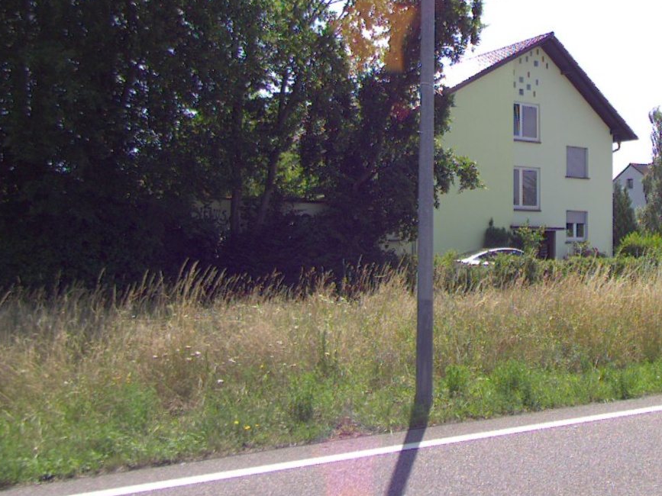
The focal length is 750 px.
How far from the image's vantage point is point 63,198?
15.8 m

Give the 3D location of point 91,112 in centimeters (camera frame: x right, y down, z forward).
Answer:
(-414, -227, 1338)

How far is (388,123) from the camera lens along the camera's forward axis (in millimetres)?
22136

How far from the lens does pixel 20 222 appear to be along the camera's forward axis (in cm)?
1708

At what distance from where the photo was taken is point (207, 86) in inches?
669

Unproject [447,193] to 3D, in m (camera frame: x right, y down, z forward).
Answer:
(4.41, -1.99, 28.14)

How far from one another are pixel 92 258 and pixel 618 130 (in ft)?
81.7

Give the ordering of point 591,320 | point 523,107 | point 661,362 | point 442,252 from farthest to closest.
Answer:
point 523,107 → point 442,252 → point 591,320 → point 661,362

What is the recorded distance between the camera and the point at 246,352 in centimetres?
746

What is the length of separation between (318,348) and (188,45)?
25.3 feet

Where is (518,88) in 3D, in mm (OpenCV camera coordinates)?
(7852, -6438, 30740)

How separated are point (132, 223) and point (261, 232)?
329cm

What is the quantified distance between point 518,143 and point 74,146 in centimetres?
2132

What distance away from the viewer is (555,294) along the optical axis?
9.37 meters

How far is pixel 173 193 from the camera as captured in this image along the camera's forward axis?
17096 millimetres

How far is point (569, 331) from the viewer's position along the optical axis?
8.97m

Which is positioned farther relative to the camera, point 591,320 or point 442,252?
point 442,252

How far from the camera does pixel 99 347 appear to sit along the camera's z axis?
684cm

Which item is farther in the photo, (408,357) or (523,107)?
(523,107)

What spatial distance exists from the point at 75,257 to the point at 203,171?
3657mm

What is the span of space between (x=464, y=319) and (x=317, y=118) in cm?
1508

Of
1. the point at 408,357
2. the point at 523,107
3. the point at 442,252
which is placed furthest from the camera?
the point at 523,107

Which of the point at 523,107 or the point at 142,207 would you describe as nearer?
the point at 142,207
